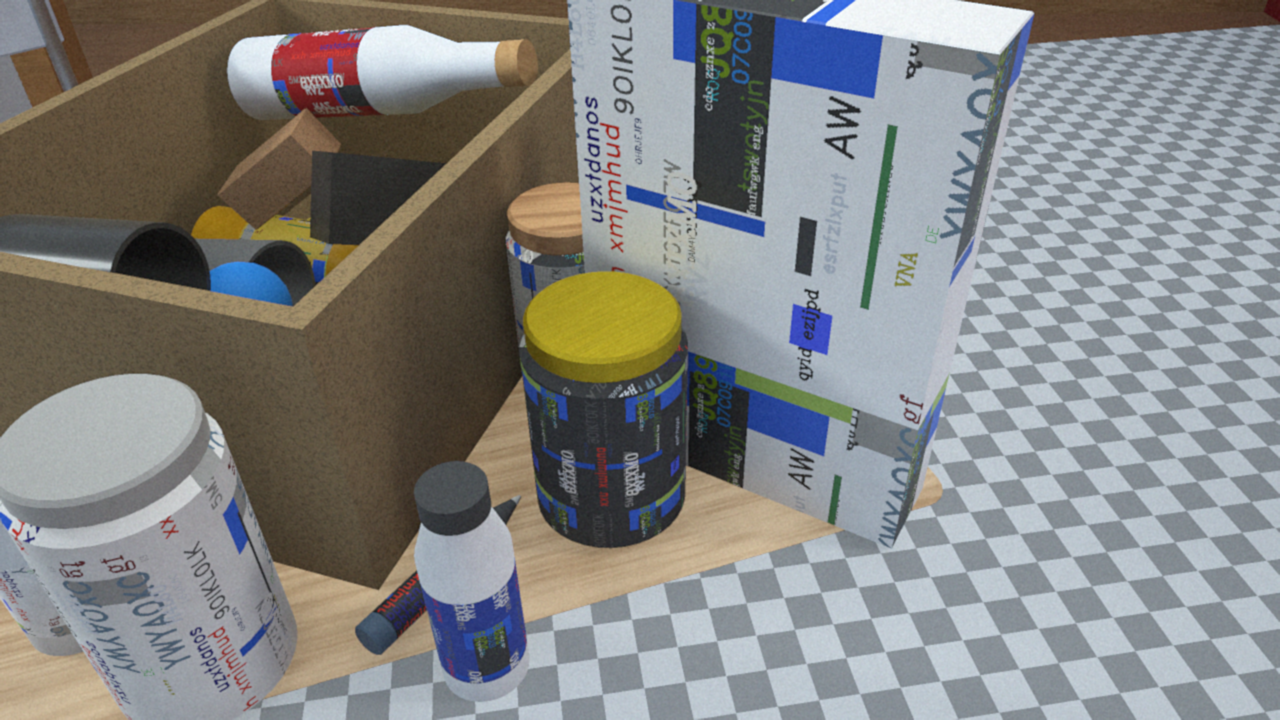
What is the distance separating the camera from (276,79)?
2.214 feet

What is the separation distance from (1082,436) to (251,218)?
57.8 centimetres

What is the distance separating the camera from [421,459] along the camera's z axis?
0.517m

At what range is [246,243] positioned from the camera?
2.009 feet

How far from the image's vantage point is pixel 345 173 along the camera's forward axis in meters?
0.601

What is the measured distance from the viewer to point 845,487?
50.5 centimetres

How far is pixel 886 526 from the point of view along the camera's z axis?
50.5cm

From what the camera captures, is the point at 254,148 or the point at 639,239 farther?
the point at 254,148

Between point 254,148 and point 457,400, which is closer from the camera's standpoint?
point 457,400

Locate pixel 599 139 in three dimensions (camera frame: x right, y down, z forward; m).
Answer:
(-0.020, -0.109, 0.465)

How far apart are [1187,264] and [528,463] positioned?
1.765 ft

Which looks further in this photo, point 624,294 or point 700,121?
point 624,294

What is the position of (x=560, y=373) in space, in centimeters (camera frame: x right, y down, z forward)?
(-3.8, 0.6, 44.5)

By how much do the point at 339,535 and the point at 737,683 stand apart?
0.211 metres

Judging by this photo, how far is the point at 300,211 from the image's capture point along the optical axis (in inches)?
32.27

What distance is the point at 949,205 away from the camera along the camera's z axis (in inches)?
15.23

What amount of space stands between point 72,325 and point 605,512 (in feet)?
0.888
